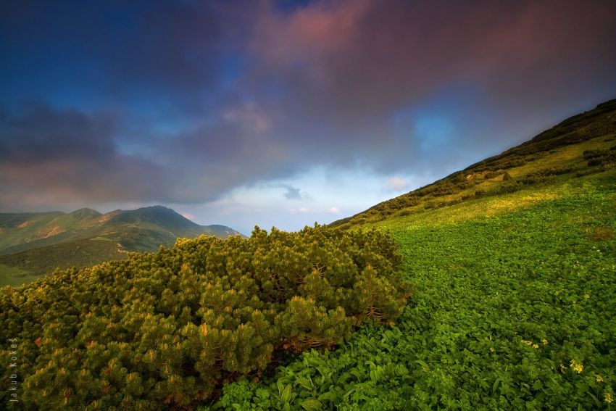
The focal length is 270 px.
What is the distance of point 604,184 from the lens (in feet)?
72.0

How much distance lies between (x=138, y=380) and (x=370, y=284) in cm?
664

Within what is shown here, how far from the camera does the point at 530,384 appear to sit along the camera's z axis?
638 centimetres

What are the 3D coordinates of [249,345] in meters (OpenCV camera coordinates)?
(-1.38, 3.30, 6.29)

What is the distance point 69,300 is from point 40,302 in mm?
1165

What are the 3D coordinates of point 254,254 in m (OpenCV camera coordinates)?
(-2.14, 1.95, 10.55)

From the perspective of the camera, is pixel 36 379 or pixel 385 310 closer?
pixel 36 379

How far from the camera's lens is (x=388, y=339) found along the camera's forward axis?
8836 mm

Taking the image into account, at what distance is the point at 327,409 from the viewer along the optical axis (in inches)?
245

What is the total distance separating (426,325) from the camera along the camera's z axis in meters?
9.49

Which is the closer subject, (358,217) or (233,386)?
(233,386)

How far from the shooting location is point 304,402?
6.14m

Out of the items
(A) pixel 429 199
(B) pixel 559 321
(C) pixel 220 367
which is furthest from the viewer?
(A) pixel 429 199

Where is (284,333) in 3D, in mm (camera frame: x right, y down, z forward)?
(-640, 3468, 7246)

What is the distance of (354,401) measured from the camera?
6.18 metres

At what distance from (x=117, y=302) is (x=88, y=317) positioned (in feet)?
8.17

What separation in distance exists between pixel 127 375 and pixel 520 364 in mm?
9470

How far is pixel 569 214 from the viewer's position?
18312 mm

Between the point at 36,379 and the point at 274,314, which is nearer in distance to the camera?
the point at 36,379

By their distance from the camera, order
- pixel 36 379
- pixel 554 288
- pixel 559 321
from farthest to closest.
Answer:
1. pixel 554 288
2. pixel 559 321
3. pixel 36 379

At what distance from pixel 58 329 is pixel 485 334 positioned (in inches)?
488

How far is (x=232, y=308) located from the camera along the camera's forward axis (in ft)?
24.8

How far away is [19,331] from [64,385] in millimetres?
5730
